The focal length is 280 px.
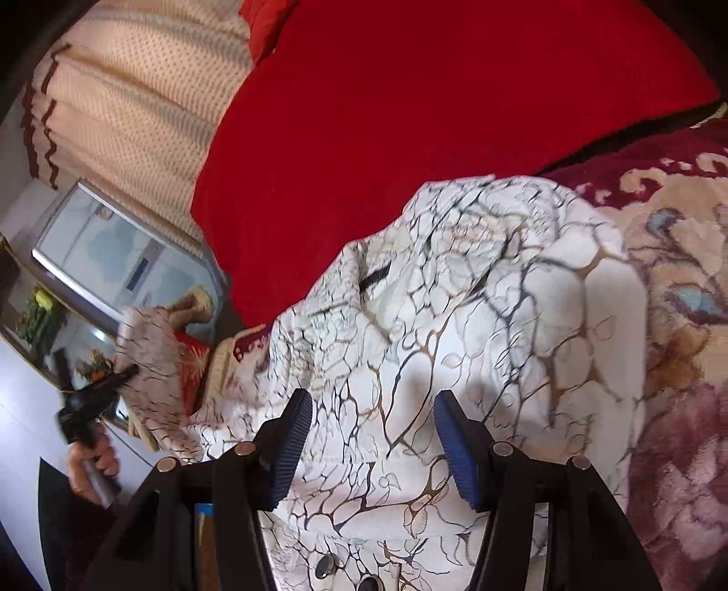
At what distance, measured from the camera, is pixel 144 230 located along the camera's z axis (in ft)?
3.284

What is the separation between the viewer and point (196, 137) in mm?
671

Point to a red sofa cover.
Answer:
[432, 113]

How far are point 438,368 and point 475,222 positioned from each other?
0.119 meters

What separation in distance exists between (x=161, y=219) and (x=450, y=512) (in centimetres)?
147.5

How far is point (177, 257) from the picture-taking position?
1.115 m

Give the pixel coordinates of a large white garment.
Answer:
[478, 318]

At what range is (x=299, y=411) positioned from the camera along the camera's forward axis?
0.101m

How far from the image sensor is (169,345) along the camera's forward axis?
75.5 centimetres

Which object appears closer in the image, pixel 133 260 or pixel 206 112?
pixel 206 112

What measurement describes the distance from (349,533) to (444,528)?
7.3cm

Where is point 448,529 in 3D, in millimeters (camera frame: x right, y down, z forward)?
(37, 98, 99)

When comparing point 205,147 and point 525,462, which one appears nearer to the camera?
point 525,462

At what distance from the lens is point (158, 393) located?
668 millimetres

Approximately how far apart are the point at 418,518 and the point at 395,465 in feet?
0.123

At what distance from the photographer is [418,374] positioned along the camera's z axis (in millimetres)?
166

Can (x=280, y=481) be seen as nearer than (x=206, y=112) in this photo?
Yes

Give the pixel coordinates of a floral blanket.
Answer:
[683,363]

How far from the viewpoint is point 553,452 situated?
0.279ft

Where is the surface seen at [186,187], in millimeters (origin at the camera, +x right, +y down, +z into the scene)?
(-730, -529, 858)
